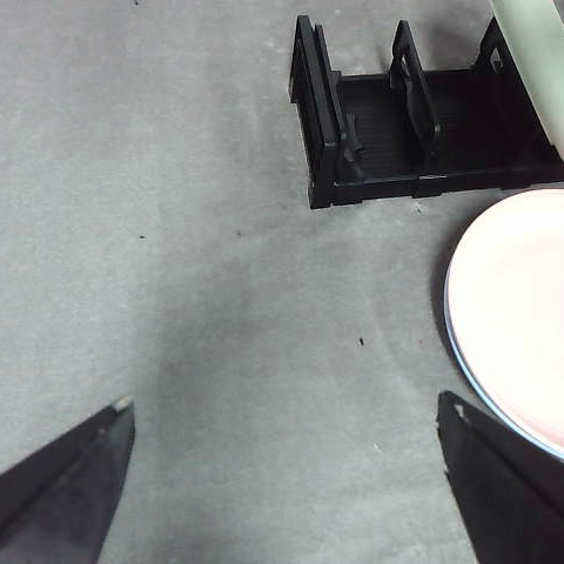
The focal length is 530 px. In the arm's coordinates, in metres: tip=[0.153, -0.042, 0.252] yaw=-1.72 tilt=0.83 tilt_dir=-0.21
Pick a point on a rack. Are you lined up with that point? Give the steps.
Rack: pixel (373, 131)
Where the gripper would land if lowered straight down: (265, 502)
Offset right in the picture ≈ 0.086 m
Offset up in the picture ≈ 0.285 m
Picture right, in the arm's axes = (cos(yaw), sin(yaw)) = (cos(-1.72), sin(-1.72)) = (-0.149, -0.989)
Picture up, in the arm's axes = (-sin(yaw), cos(yaw)) = (0.989, -0.149)
Move = offset right · picture right + offset up · picture up = 0.086 · (-0.149, -0.989) + 0.285 · (0.989, -0.149) = (0.269, -0.128) m
Target = tip + move = (0.153, -0.042) + (0.269, -0.128) = (0.422, -0.170) m
Distance to move = √(0.269² + (-0.128)²) = 0.298 m
Lined up (within 0.02 m)? 0.298 ≥ 0.02, so no
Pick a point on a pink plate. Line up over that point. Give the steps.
Pink plate: pixel (561, 319)
Where the gripper would land if lowered straight down: (265, 502)
Offset right in the picture ≈ 0.214 m
Offset up in the picture ≈ 0.123 m
Picture right, in the arm's axes = (cos(yaw), sin(yaw)) = (cos(-1.72), sin(-1.72)) = (-0.149, -0.989)
Picture up, in the arm's axes = (-sin(yaw), cos(yaw)) = (0.989, -0.149)
Move = offset right · picture right + offset up · picture up = 0.214 · (-0.149, -0.989) + 0.123 · (0.989, -0.149) = (0.090, -0.230) m
Target = tip + move = (0.153, -0.042) + (0.090, -0.230) = (0.243, -0.272) m
Distance to move = √(0.090² + (-0.230)²) = 0.247 m
Lined up to begin with (within 0.02 m)? 0.247 ≥ 0.02, so no
